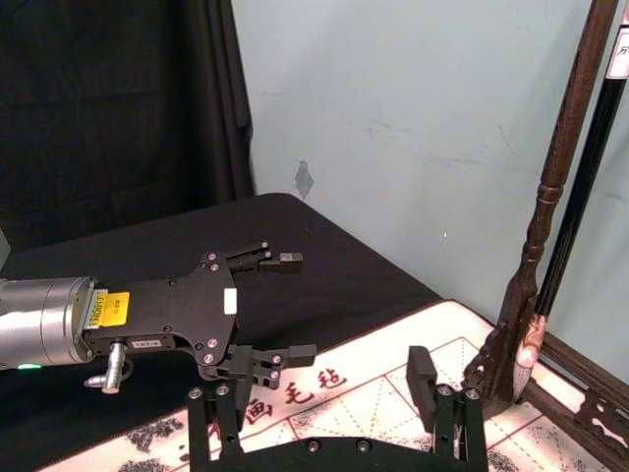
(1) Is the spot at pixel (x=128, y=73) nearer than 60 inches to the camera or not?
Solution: Yes
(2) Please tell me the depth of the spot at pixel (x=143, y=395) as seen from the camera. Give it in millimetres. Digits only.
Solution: 348
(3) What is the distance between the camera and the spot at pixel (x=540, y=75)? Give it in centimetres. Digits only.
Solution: 30.4
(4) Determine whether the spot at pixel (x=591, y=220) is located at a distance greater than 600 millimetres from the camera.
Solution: No
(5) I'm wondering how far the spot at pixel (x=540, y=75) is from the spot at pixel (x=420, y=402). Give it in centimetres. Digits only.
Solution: 28.6
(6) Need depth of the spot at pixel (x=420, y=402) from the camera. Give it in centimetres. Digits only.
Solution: 14.1
